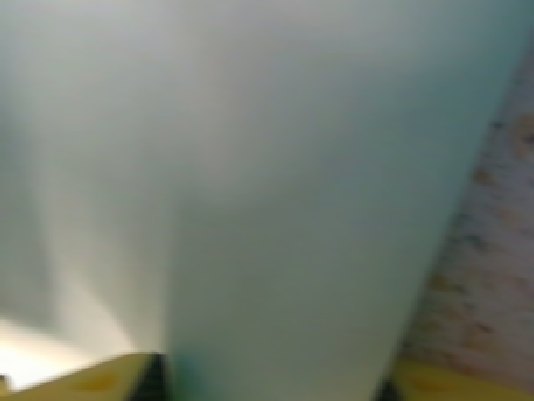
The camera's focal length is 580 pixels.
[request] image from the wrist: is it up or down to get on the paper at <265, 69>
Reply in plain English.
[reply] That's a move up.
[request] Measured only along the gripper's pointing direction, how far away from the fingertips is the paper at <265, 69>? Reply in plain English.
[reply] 0.4 in in the pointing direction.
